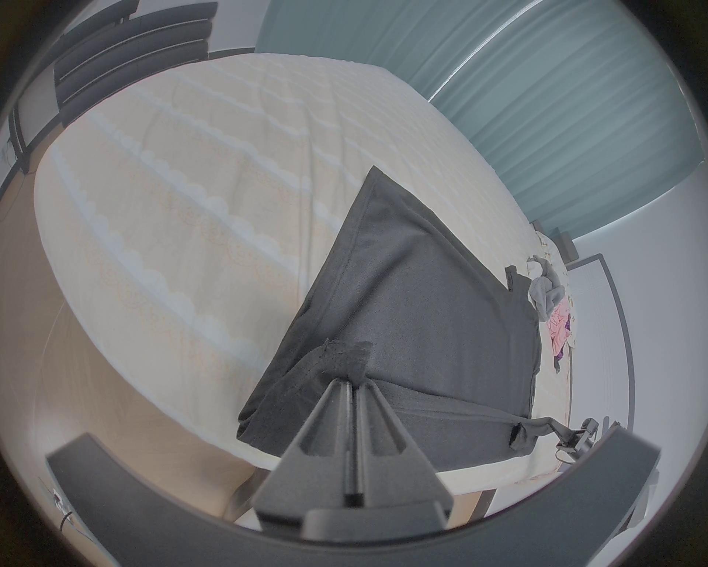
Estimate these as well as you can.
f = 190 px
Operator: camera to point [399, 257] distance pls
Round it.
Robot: The depth is 0.22 m.
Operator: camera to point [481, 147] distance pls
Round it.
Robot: The depth is 1.07 m.
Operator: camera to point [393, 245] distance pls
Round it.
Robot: The depth is 0.22 m.
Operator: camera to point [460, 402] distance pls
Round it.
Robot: The depth is 0.19 m.
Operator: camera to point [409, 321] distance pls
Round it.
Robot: The depth is 0.20 m.
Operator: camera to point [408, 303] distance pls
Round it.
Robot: The depth is 0.20 m.
